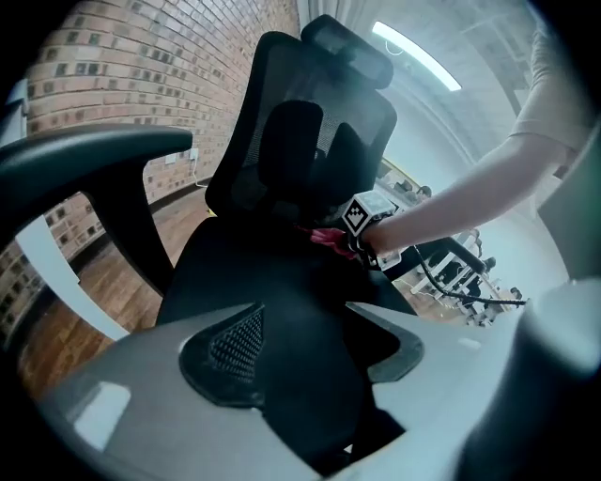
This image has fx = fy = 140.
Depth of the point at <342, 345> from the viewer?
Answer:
The depth of the point at <342, 345> is 17.8 centimetres.
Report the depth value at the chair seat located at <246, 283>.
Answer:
The z-distance from the camera to the chair seat located at <246, 283> is 20.7 centimetres.
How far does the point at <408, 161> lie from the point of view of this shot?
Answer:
Seen from the camera, the point at <408, 161> lies at a depth of 230.9 centimetres.
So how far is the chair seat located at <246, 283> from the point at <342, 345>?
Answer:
The Euclidean distance from the chair seat located at <246, 283> to the point at <342, 345> measures 17.4 centimetres.
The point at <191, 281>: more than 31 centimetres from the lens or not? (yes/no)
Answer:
no
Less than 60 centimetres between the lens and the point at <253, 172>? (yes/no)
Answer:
yes
